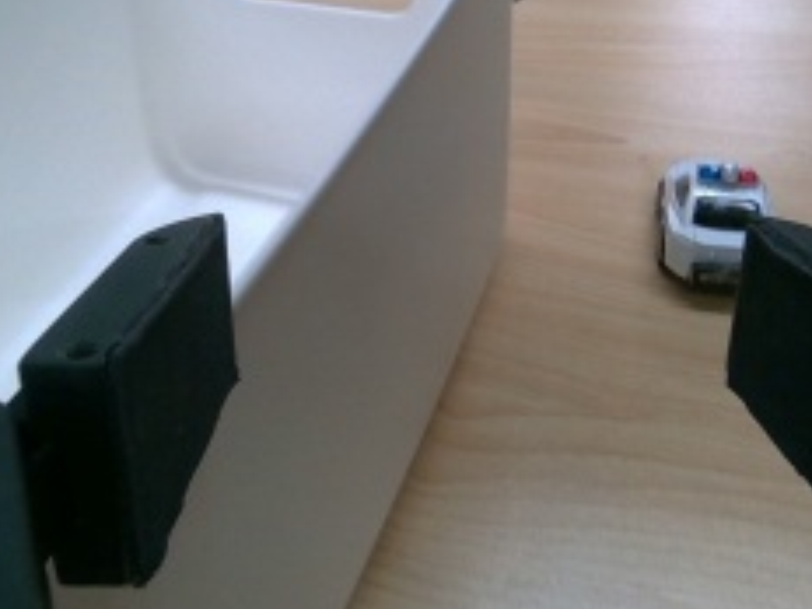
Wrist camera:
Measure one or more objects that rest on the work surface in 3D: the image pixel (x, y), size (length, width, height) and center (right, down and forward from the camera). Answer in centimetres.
- silver toy car: [705, 208], [4.0, 3.9, 3.8], [10.9, -2.7, 28.3] cm

